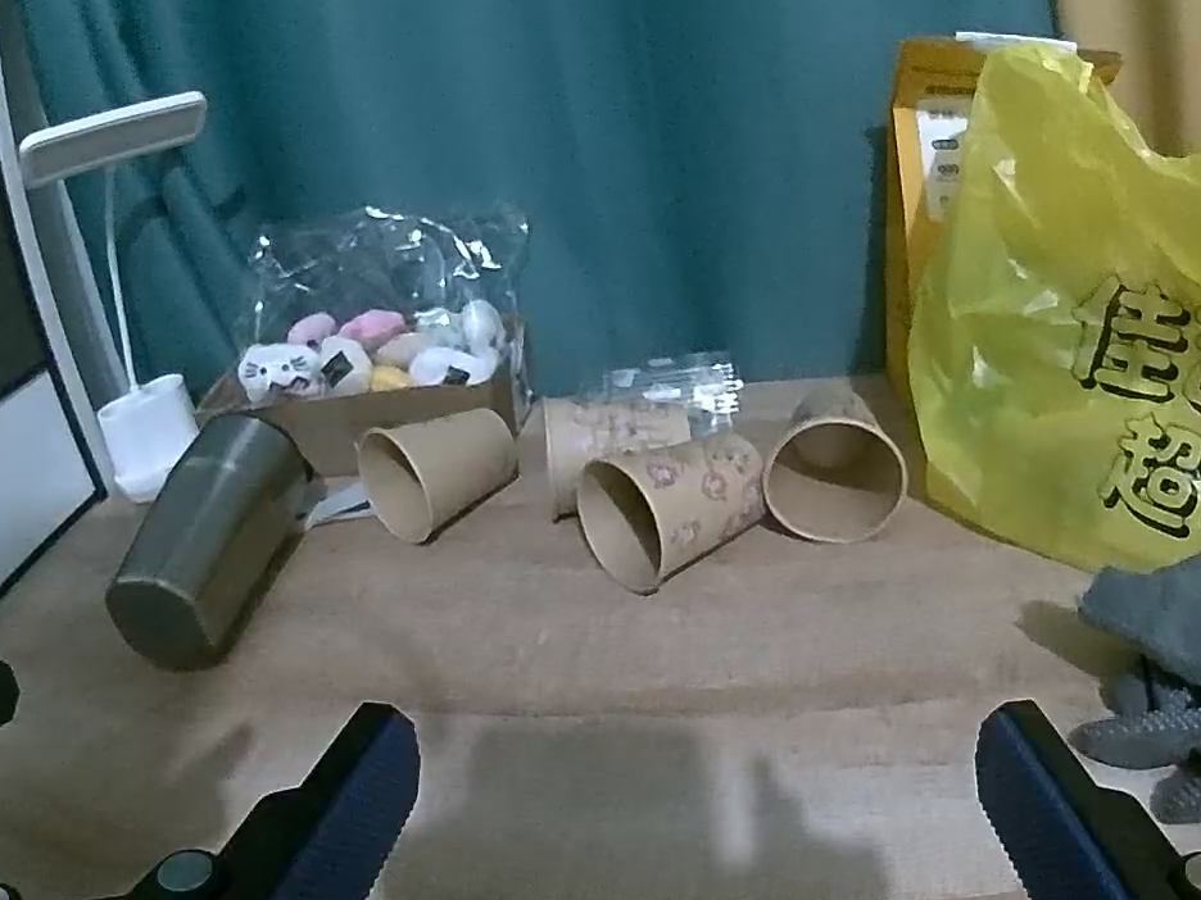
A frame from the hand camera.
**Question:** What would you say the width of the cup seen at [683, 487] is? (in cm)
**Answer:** roughly 6 centimeters

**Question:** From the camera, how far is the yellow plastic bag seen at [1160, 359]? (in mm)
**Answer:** roughly 341 millimeters

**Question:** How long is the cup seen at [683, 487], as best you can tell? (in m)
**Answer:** roughly 0.10 meters

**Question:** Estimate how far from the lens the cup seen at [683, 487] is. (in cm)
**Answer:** roughly 39 centimeters

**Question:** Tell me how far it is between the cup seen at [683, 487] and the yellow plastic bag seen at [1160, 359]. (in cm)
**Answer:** roughly 25 centimeters

